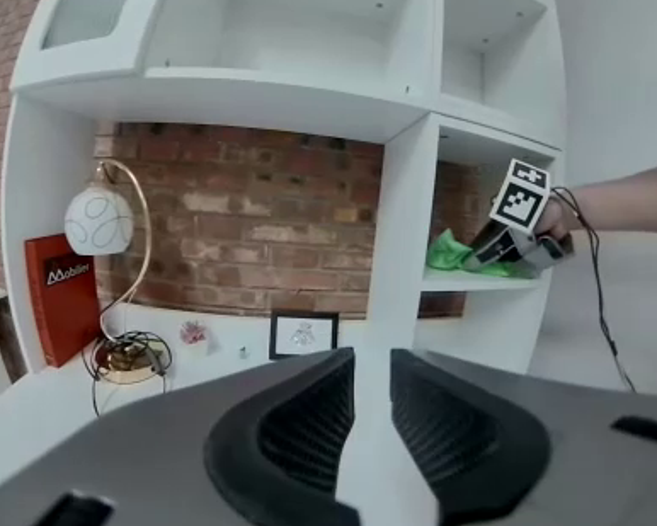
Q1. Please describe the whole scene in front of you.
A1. A white shelving unit stands against a brick wall, with a lamp, a red binder-like object, a small framed picture and a few little items on its lower surface. On the right, a person's hand holds a device with black-and-white square markers beside a bright green cloth on a shelf. My own dark gripper fingers are at the bottom of the view.

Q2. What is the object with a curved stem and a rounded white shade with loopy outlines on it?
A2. A lamp

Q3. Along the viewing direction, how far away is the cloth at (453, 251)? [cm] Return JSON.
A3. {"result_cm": 42.2}

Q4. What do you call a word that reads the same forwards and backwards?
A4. A palindrome

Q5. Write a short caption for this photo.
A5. Reaching into white shelves against a brick wall

